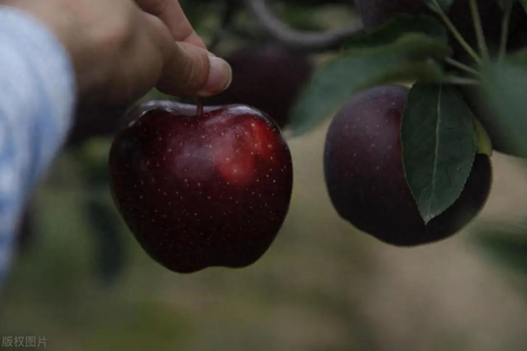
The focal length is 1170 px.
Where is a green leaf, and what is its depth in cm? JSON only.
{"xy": [366, 75], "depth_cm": 44.8}
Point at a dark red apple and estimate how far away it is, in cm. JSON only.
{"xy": [201, 184], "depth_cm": 52.7}
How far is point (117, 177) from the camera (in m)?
0.541
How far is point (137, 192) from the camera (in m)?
0.536
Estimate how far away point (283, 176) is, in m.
0.541
